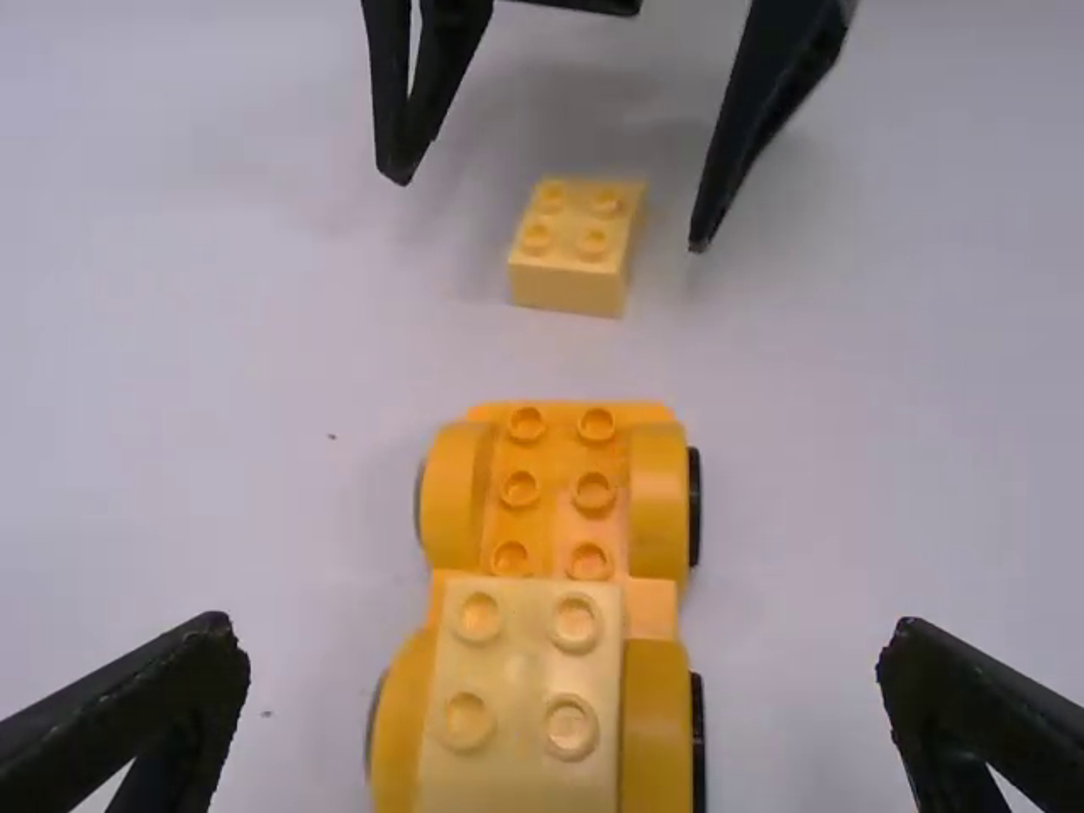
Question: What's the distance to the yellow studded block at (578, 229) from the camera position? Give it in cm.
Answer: 18.5 centimeters.

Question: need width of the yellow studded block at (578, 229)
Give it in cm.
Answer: 3.1 centimeters.

